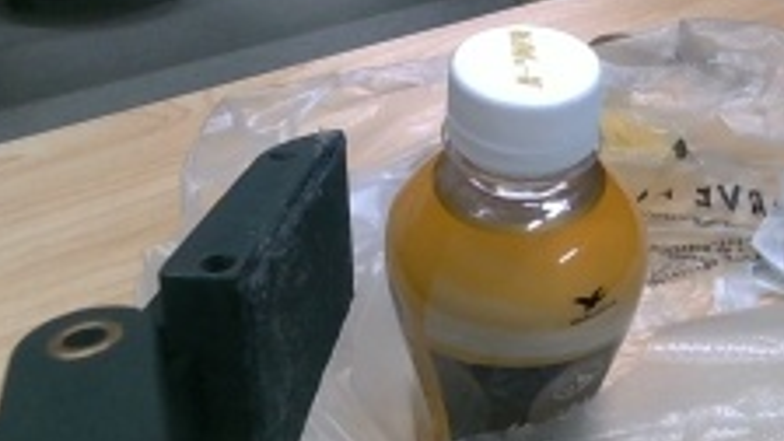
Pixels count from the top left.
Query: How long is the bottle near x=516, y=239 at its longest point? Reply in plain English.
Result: A ruler laid along the bottle near x=516, y=239 would read about 85 mm.
